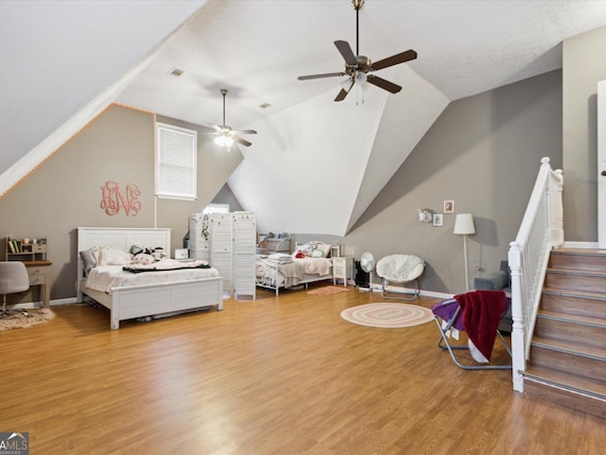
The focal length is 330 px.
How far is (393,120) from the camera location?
563 centimetres

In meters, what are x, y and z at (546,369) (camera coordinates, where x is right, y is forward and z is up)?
(2.04, 2.75, -1.19)

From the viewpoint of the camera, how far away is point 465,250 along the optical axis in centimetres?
587

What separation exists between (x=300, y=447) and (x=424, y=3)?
416 centimetres

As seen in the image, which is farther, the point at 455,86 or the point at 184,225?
the point at 184,225

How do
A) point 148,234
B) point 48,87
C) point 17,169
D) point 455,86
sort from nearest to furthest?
point 48,87, point 17,169, point 455,86, point 148,234

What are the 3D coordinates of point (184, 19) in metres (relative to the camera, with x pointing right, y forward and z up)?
(-0.84, 2.32, 1.48)

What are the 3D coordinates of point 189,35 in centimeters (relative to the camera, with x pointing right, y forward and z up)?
(-137, 391, 230)

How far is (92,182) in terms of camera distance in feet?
19.9

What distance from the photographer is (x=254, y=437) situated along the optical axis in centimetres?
208

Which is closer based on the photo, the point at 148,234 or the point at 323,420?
the point at 323,420

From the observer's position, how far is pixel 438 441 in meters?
2.05

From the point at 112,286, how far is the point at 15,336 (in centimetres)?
118

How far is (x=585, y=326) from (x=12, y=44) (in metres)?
4.55

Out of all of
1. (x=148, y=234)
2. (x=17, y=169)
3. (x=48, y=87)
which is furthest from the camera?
(x=148, y=234)

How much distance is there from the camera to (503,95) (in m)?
5.49

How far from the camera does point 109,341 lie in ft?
12.7

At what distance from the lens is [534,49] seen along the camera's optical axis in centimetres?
438

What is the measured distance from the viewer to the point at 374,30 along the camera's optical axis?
154 inches

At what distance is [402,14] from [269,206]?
622cm

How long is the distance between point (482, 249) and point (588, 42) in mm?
3187

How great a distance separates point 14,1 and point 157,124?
5.36 m

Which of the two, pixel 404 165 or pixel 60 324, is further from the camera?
pixel 404 165
